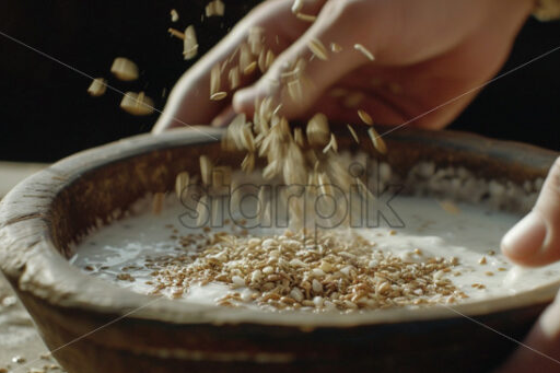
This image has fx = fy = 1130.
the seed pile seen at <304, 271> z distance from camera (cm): 42.5
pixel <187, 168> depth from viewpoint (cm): 52.0
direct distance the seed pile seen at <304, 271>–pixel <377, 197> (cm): 12.1
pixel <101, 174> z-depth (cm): 47.3
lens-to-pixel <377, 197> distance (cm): 53.7
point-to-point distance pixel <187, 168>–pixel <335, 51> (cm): 9.7
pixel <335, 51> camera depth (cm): 55.5
